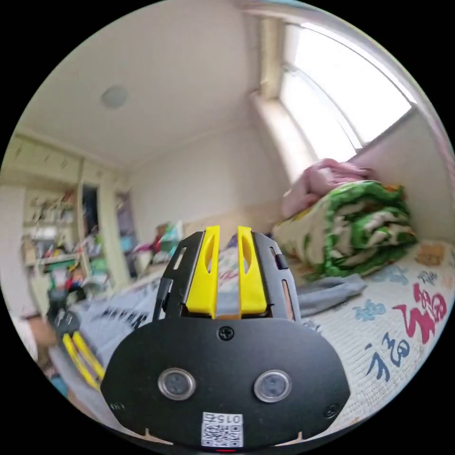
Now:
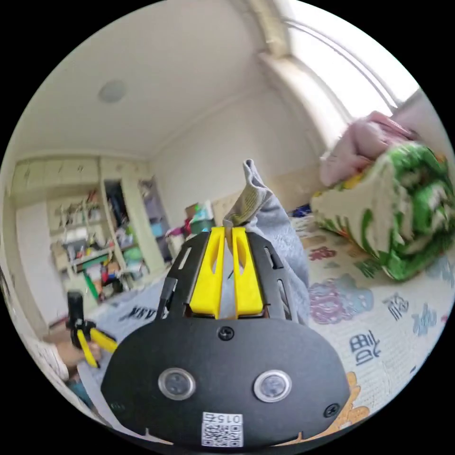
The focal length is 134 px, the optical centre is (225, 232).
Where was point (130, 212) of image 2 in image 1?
[102, 221]
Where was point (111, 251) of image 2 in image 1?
[78, 258]
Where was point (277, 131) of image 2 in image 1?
[250, 167]
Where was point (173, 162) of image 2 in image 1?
[152, 180]
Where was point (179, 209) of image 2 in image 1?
[150, 226]
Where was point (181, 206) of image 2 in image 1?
[152, 223]
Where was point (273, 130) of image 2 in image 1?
[247, 166]
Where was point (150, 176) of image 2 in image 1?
[127, 188]
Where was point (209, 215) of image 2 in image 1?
[179, 236]
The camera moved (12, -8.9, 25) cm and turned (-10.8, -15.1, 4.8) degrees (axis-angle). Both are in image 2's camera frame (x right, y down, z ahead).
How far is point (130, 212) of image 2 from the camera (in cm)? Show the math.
In image 1: (102, 221)
Lens distortion: too large to triangulate
Depth by eye ≈ 344.2 cm
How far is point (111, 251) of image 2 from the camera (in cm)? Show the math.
In image 1: (78, 258)
Lens distortion: too large to triangulate
Depth by eye ≈ 287.8 cm
